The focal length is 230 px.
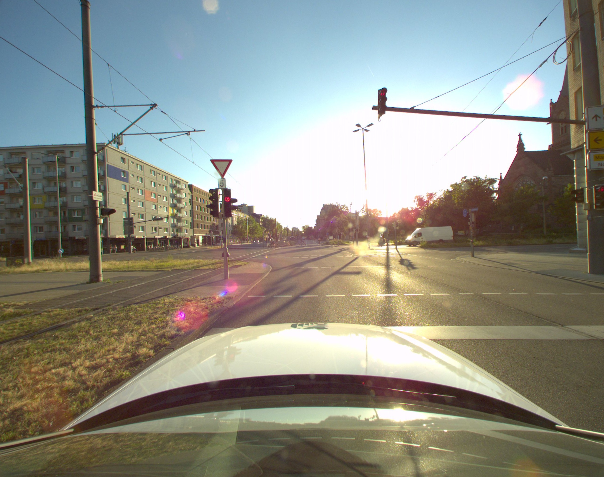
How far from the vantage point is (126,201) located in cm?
4796

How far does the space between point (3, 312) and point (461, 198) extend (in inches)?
2113

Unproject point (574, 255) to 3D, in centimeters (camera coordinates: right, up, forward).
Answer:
(1555, -108, 1312)

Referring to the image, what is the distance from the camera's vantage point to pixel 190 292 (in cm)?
665

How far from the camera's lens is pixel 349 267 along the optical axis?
1155cm

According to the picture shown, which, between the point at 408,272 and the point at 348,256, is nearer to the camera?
the point at 408,272

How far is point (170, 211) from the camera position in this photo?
63.3 m

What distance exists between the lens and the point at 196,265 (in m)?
14.4

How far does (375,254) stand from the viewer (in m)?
19.4

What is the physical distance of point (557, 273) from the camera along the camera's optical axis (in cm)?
889

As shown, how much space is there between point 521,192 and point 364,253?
41.6m

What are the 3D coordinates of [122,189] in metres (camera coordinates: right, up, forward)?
(-38.48, 9.78, 47.32)

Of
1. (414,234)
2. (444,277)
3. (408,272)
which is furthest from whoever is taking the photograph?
(414,234)

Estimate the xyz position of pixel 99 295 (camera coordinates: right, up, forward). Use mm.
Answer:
(-6248, -1735, 6838)

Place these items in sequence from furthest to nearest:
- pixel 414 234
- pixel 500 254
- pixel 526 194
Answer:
pixel 526 194
pixel 414 234
pixel 500 254

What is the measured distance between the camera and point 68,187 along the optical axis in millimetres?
43234

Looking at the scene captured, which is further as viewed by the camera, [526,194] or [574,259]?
[526,194]

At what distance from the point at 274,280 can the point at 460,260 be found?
42.7 feet

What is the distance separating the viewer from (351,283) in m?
7.45

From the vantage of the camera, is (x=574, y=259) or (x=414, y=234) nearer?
(x=574, y=259)

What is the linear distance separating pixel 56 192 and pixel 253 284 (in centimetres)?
6004

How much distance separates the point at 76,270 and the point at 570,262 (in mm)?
25272

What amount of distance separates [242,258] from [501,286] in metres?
16.7
